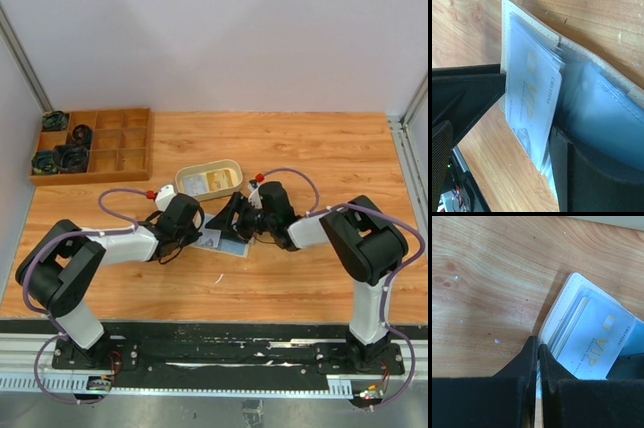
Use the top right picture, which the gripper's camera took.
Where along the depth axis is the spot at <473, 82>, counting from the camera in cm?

17.8

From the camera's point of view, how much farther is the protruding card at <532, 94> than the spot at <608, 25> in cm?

3.5

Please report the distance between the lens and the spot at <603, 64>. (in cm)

10.9

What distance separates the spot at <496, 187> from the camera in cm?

30.3

